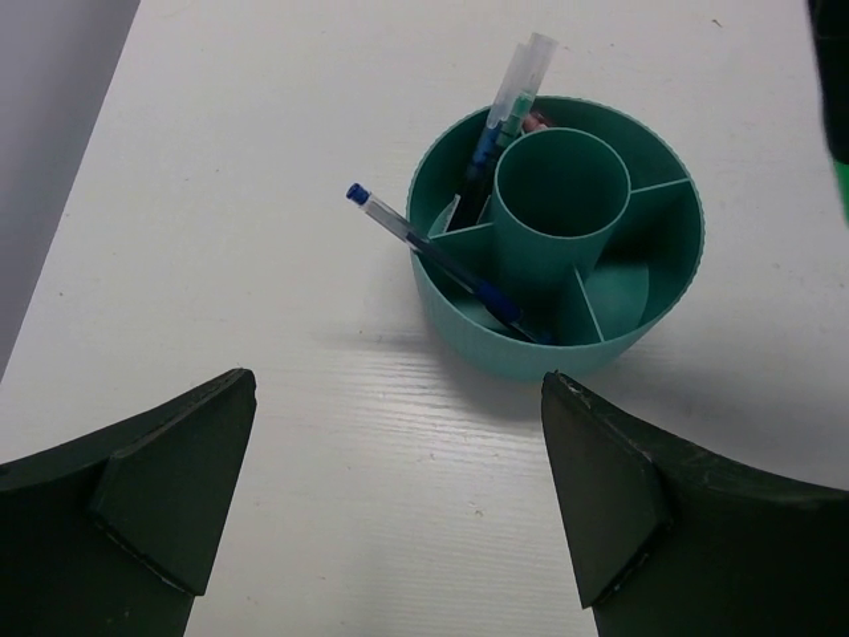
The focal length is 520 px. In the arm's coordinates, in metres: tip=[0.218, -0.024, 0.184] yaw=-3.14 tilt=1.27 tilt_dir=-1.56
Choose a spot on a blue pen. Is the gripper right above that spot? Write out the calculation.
Blue pen: at (502, 308)
Going straight down, the gripper lands at: (414, 461)
Error right in the picture ≈ 0.048 m
Error up in the picture ≈ 0.070 m
Picture right, in the arm's axes = (cos(yaw), sin(yaw)) = (cos(-3.14), sin(-3.14)) = (-1.000, -0.002)
Picture up, in the arm's axes = (-sin(yaw), cos(yaw)) = (0.002, -1.000)
Move = error right · picture right + error up · picture up = 0.048 · (-1.000, -0.002) + 0.070 · (0.002, -1.000) = (-0.048, -0.070) m
Goal = tip + move = (0.218, -0.024) + (-0.048, -0.070) = (0.170, -0.094) m
Length of the move = √((-0.048)² + (-0.070)²) = 0.085 m
Lined up (within 0.02 m)? 0.085 ≥ 0.02, so no
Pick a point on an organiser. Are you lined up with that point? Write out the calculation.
Organiser: at (544, 246)
Going straight down, the gripper lands at: (414, 461)
Error right in the picture ≈ 0.062 m
Error up in the picture ≈ 0.081 m
Picture right, in the arm's axes = (cos(yaw), sin(yaw)) = (cos(-3.14), sin(-3.14)) = (-1.000, -0.002)
Picture up, in the arm's axes = (-sin(yaw), cos(yaw)) = (0.002, -1.000)
Move = error right · picture right + error up · picture up = 0.062 · (-1.000, -0.002) + 0.081 · (0.002, -1.000) = (-0.062, -0.081) m
Goal = tip + move = (0.218, -0.024) + (-0.062, -0.081) = (0.156, -0.105) m
Length of the move = √((-0.062)² + (-0.081)²) = 0.102 m
Lined up (within 0.02 m)? 0.102 ≥ 0.02, so no
